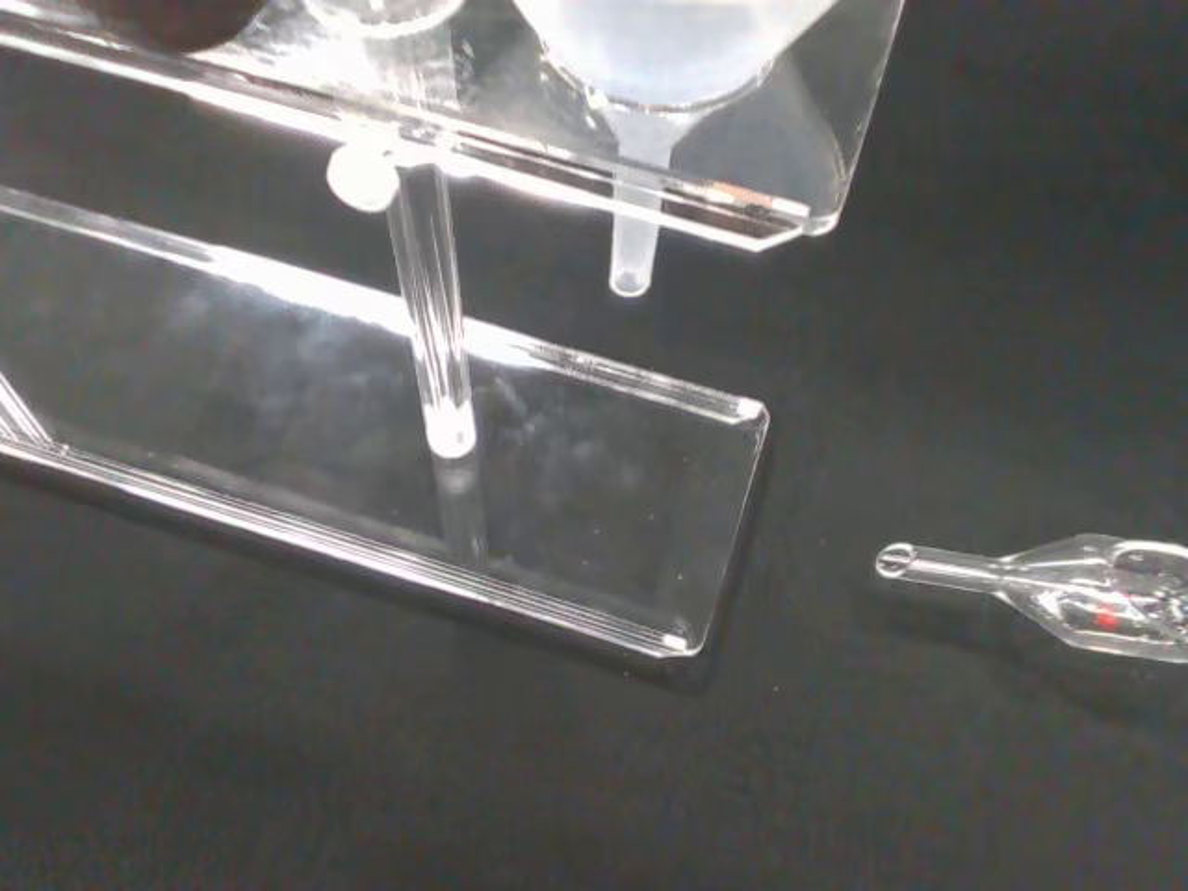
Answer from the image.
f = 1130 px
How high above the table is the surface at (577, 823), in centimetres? approx. 0.0 centimetres
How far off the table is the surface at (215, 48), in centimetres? approx. 18.7 centimetres
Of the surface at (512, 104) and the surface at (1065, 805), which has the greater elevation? the surface at (512, 104)
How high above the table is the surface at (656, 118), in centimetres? approx. 18.7 centimetres
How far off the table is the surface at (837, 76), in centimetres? approx. 19.1 centimetres
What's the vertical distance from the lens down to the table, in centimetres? approx. 33.7 centimetres
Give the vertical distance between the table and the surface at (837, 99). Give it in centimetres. approx. 19.0 centimetres
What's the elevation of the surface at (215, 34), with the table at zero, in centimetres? approx. 18.9 centimetres
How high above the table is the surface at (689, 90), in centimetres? approx. 19.1 centimetres
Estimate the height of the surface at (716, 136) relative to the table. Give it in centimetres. approx. 18.7 centimetres
